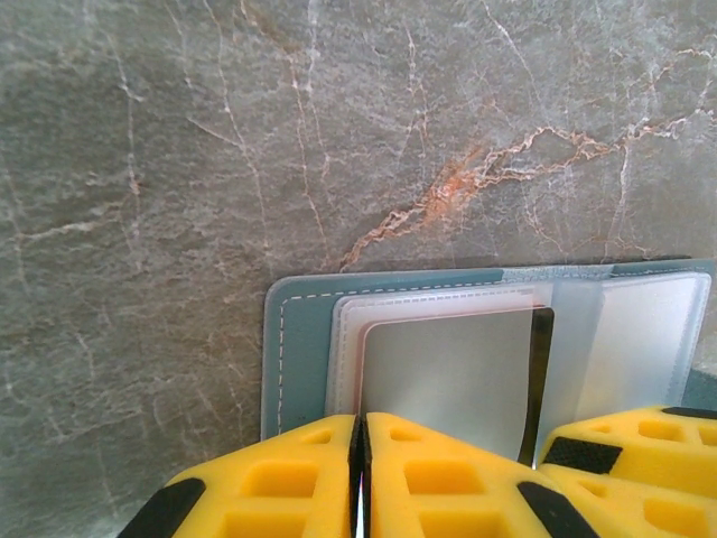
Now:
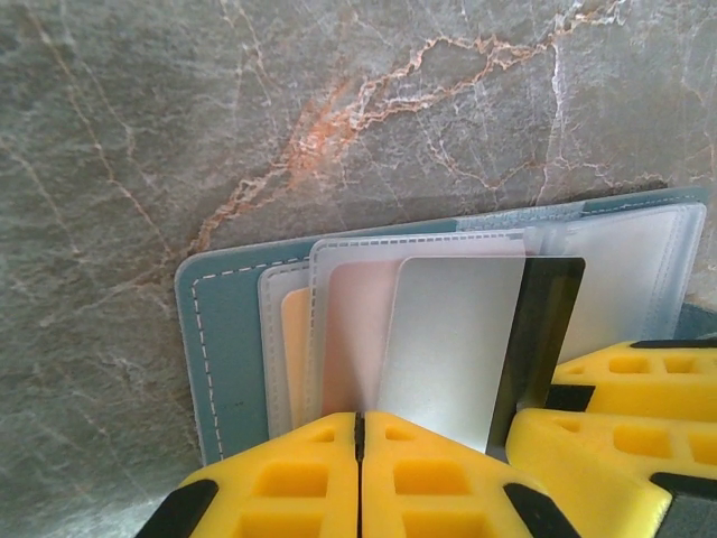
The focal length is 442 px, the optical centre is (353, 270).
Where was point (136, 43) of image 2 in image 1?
[349, 96]
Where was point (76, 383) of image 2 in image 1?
[233, 358]
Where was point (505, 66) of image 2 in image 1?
[589, 157]
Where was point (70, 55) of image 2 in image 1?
[306, 98]
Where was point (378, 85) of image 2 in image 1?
[499, 156]
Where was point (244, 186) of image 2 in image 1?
[392, 217]
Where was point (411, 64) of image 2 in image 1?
[524, 144]
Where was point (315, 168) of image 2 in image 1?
[443, 212]
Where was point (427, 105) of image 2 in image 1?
[529, 177]
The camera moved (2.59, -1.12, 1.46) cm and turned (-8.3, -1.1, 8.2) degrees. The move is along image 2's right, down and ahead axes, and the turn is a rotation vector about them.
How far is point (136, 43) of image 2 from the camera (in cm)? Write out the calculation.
In image 1: (349, 96)
Lens distortion: small
Corrected for the turn = (349, 96) rotated by (8.3, 1.1, -8.2) degrees = (326, 19)
Parallax in x = 326 - 136 = 190 px
Pixels from centre = 326 - 353 = -27 px
Depth = (focal length · move right - pixels from centre · move ahead) / parallax = (442 · 2.59 - (-27) · 1.46) / 190 = (1144.78 - (-39.42)) / 190 = 1184.2 / 190 = 6.2 cm
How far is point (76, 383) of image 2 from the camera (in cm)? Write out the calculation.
In image 1: (233, 358)
Lens distortion: small
Corrected for the turn = (233, 358) rotated by (8.3, 1.1, -8.2) degrees = (253, 308)
Parallax in x = 253 - 76 = 177 px
Pixels from centre = 253 - 353 = -100 px
Depth = (focal length · move right - pixels from centre · move ahead) / parallax = (442 · 2.59 - (-100) · 1.46) / 177 = (1144.78 - (-146)) / 177 = 1290.78 / 177 = 7.3 cm
